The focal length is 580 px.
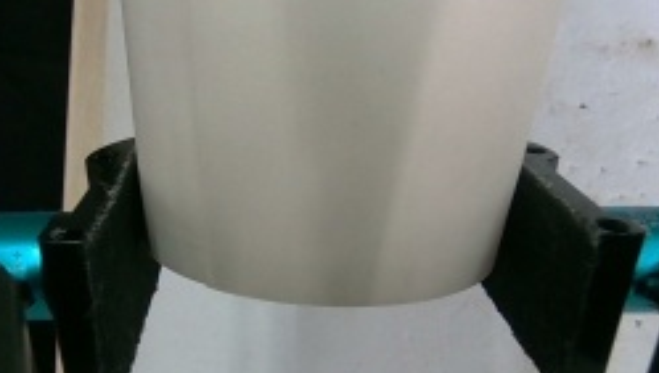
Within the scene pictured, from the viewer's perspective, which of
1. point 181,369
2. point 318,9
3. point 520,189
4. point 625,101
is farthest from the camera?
point 625,101

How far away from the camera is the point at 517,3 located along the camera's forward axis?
0.06m

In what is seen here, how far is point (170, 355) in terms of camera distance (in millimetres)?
182

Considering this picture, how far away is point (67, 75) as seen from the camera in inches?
13.59

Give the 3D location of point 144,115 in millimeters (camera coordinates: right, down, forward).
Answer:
(-22, -9, 67)

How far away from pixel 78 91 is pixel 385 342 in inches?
5.63

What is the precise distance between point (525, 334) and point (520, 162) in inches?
0.91

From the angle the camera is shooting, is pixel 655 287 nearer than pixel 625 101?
Yes

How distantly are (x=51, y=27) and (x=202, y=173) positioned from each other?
0.39 meters

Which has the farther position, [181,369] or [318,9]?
[181,369]

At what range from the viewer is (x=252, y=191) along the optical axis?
0.06m

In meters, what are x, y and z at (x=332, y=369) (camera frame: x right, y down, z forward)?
(0.000, 0.060, 0.187)

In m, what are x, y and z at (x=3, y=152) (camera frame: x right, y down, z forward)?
(-0.189, -0.020, 0.315)

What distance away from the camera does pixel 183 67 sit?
5.9 centimetres

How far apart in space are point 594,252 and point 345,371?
0.442 feet

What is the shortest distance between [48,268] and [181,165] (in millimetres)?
18

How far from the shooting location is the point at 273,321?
0.621 ft

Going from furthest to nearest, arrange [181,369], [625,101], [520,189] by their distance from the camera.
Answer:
[625,101], [181,369], [520,189]

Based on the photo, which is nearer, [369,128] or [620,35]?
[369,128]

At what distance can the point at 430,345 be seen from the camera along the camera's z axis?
7.59 inches

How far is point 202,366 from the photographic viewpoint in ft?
0.60

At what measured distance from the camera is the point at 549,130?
0.733 feet

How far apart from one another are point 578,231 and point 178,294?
0.15m
